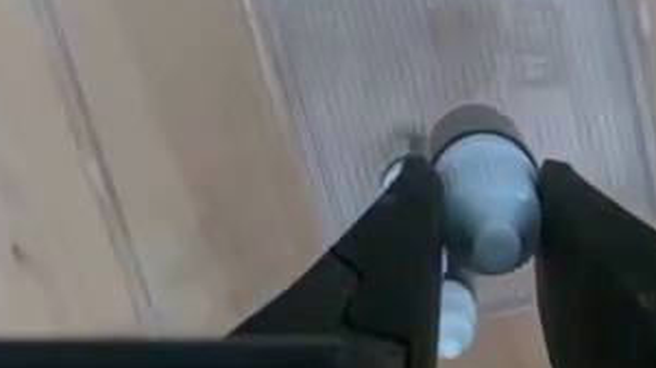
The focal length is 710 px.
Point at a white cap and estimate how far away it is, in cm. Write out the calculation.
Position in the image: (458, 299)
Edges: (455, 358), (460, 285)
Size in pixels = √((460 - 455)² + (358 - 285)²) = 73 px
Actual size ≈ 2.2 cm
Distance = focal length · actual size / size in pixels = 710 · 2.2 / 73 = 21.4 cm
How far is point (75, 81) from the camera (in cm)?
23.8
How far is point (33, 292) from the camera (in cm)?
25.1
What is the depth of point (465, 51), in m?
0.24
